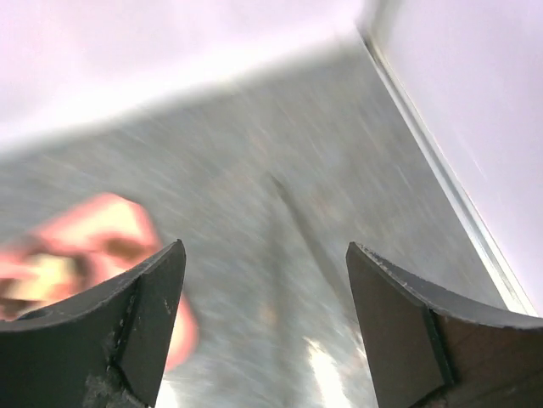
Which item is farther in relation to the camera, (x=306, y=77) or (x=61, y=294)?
(x=306, y=77)

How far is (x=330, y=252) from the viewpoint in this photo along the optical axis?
1.374 ft

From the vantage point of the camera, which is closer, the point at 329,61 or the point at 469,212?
the point at 469,212

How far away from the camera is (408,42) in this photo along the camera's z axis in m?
0.459

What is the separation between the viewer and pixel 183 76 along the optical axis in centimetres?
49.3

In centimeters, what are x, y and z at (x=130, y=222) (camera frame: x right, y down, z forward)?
(-18.6, 2.3, 43.9)

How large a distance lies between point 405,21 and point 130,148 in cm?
42.6

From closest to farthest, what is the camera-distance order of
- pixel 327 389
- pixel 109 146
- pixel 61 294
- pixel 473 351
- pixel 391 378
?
pixel 473 351 → pixel 391 378 → pixel 327 389 → pixel 61 294 → pixel 109 146

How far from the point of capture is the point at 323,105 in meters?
0.491

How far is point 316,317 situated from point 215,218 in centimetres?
17.8

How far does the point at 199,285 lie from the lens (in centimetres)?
41.2

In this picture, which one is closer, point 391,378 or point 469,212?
point 391,378

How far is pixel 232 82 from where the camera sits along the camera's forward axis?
0.513 meters

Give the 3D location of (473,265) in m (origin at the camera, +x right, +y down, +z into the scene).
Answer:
(0.250, 0.075, 0.405)

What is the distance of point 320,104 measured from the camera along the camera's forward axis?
0.492 meters

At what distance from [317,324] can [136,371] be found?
1.077 feet

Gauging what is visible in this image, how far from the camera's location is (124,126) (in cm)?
49.5

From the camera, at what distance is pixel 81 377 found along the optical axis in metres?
0.068

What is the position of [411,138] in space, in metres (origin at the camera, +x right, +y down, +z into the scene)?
(0.201, -0.094, 0.467)

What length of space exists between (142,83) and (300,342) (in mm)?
413

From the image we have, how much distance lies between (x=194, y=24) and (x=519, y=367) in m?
0.469

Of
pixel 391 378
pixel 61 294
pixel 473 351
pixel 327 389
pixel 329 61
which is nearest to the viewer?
pixel 473 351

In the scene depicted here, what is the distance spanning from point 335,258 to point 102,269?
293mm
